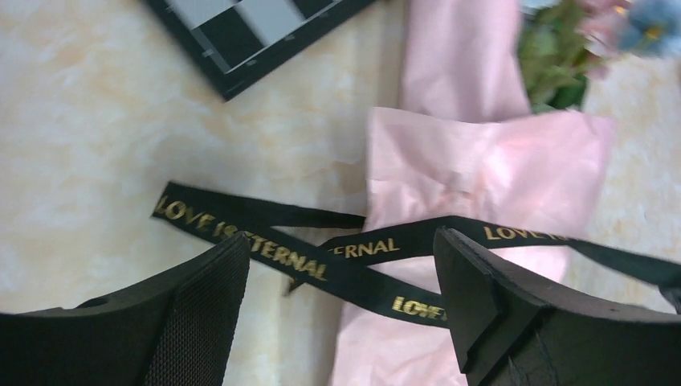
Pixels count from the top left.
Q1. To centre the bouquet located at 580,34 by trimming the frame, which side should I trim, left or right?
A1. left

Q2. Does nudging the bouquet located at 580,34 toward the right edge of the picture mean closing in on the black gold-lettered ribbon located at 209,213 sideways?
A2. no

Q3. To get the black gold-lettered ribbon located at 209,213 more centred, should the arm rotate the camera a bit left?
A3. yes

Q4. Suppose the image is a map with north at the bottom. Is the bouquet located at 580,34 north of the black gold-lettered ribbon located at 209,213?
A4. no

